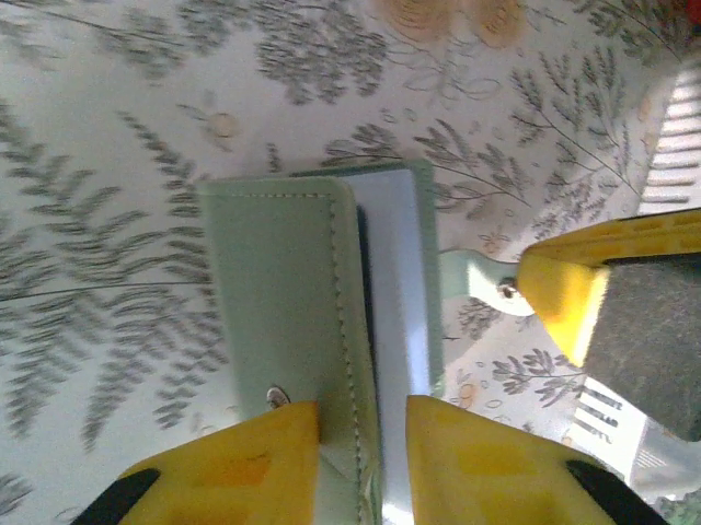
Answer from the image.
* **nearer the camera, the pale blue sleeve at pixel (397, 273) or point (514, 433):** point (514, 433)
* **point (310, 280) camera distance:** 4 in
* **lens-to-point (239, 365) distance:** 6 in
